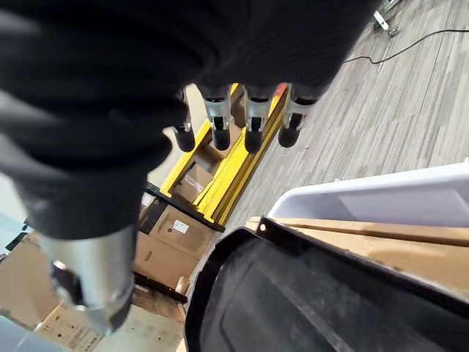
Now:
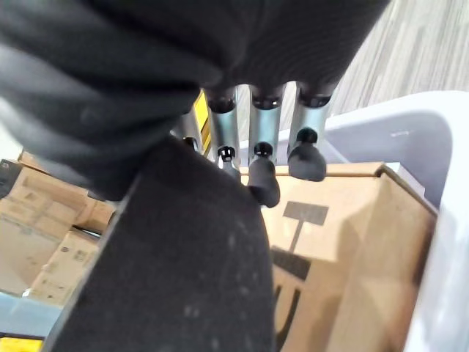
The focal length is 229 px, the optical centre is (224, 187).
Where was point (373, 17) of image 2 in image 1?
on the gripper
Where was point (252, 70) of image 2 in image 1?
on the gripper
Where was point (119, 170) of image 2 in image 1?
on the gripper
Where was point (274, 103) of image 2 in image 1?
on the gripper
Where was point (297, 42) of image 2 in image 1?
on the gripper
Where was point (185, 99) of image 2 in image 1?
on the gripper
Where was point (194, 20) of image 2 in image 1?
on the gripper
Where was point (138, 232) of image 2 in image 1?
on the gripper
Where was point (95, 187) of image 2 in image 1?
on the gripper
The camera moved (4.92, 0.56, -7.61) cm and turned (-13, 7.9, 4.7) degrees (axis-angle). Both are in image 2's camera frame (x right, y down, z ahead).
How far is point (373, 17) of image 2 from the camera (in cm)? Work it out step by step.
Same point in image 1: it moves with the camera, so can't triangulate
Depth by eye: about 6.4 cm
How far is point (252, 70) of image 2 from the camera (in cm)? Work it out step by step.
Same point in image 1: it moves with the camera, so can't triangulate
Depth by eye: about 7.8 cm
